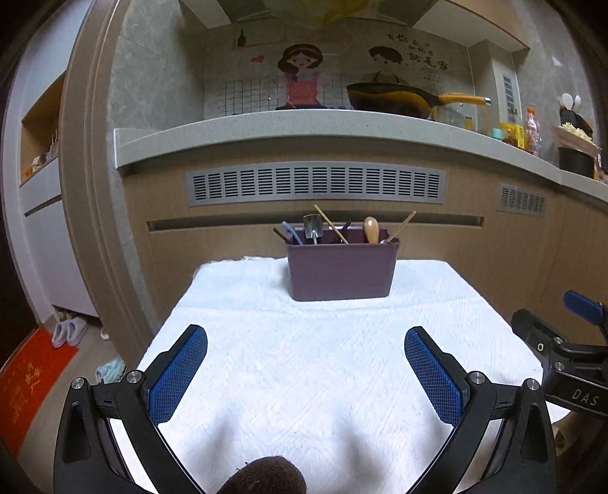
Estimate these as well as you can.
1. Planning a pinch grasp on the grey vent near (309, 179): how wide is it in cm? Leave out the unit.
7.8
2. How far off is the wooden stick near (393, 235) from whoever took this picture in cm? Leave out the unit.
39.3
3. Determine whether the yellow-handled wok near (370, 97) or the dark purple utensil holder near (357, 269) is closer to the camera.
dark purple utensil holder
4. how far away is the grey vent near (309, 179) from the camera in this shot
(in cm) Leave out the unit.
46.3
